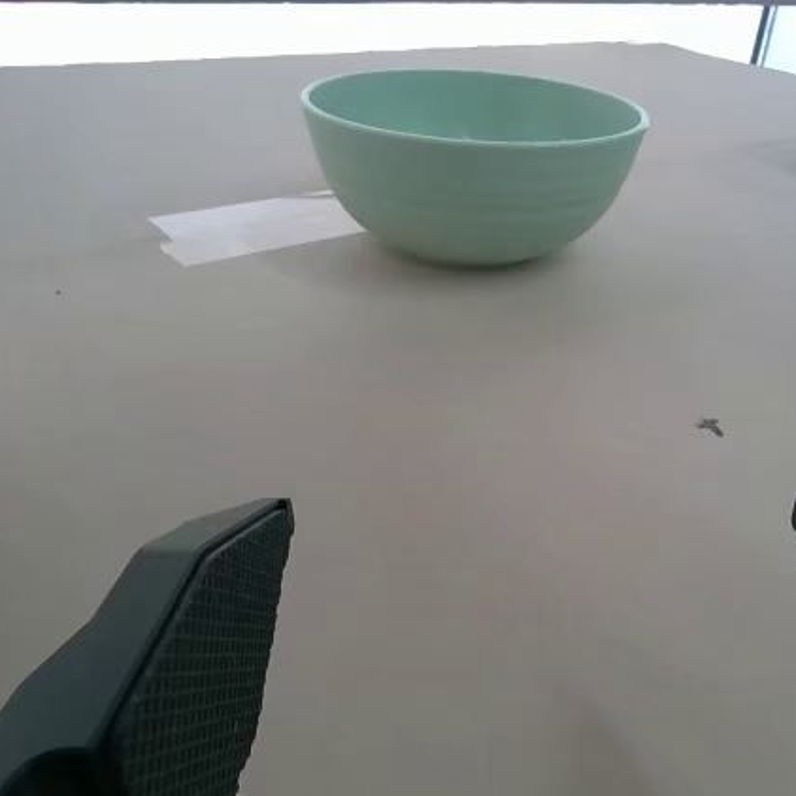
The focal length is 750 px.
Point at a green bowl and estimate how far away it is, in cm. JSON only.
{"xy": [474, 161], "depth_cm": 24.8}
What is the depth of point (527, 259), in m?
0.30
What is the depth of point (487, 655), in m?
0.15
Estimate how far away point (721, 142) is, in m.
0.53
